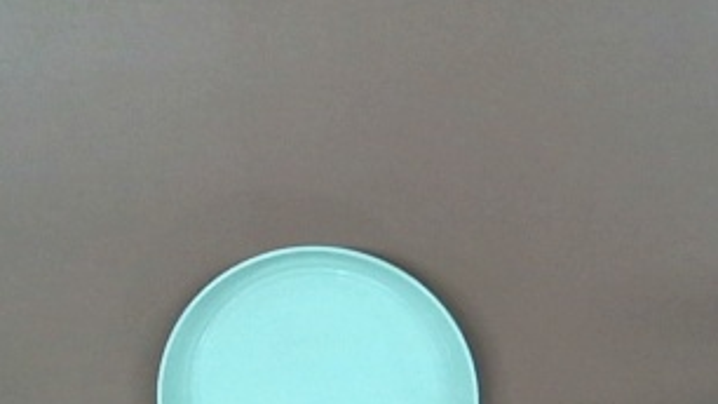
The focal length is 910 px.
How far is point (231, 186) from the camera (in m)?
0.56
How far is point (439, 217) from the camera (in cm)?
56.1
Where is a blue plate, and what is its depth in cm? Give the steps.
Pixel: (315, 384)
Endpoints: (158, 400), (477, 400)
Apparent size = 477 - 158 = 319 px
Real size ~ 19.9 cm
Distance from the camera = focal length * real size / apparent size = 910 * 19.9 / 319 = 56.8 cm
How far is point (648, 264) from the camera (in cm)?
56.2
